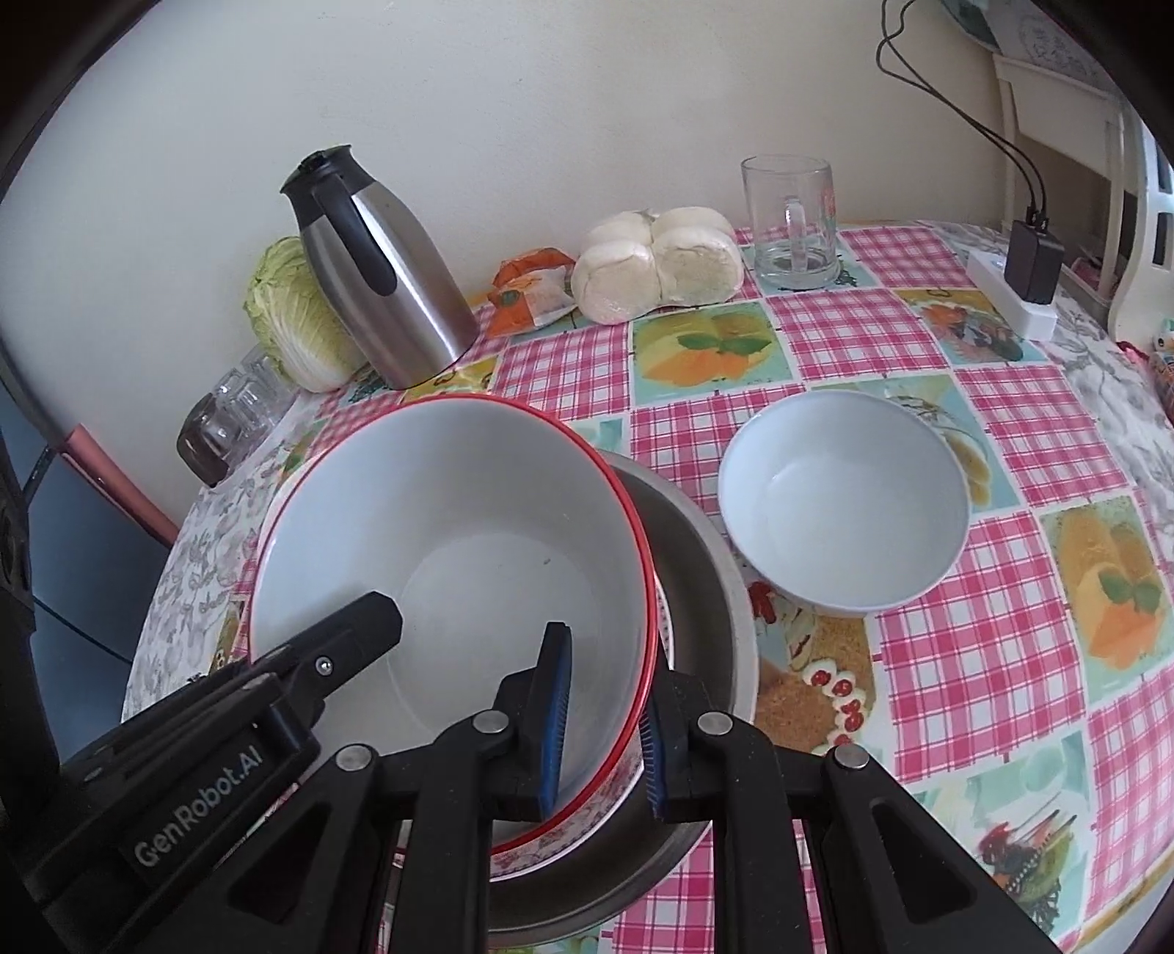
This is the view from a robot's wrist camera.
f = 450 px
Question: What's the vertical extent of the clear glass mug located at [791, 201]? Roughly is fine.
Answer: About 4 inches.

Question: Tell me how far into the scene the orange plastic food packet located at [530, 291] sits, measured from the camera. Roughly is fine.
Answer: About 15 inches.

